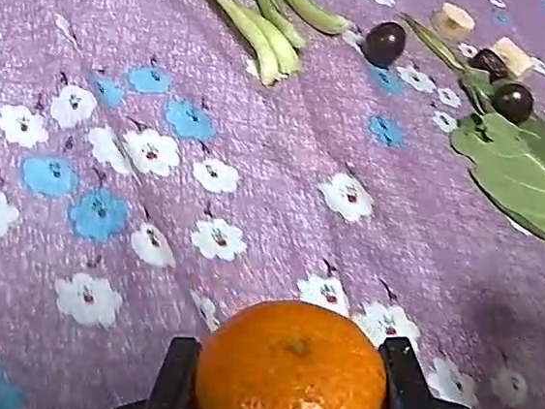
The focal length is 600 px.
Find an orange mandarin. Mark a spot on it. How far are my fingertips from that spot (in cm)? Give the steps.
Where the fingertips would meet: pixel (290, 353), depth ≈ 13.1 cm
Orange mandarin: pixel (289, 393), depth ≈ 9.6 cm
Forward = object depth - fingertip depth = 9.6 - 13.1 = -3.5 cm
Right of the fingertips ≈ 0.0 cm
Down from the fingertips ≈ -0.2 cm
Straight-line distance = sqrt(forward^2 + right^2 + down^2) = sqrt((-3.5)^2 + 0.0^2 + (-0.2)^2) = 3.5 cm
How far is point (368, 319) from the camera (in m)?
0.23
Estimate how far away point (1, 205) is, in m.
0.19
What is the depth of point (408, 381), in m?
0.10
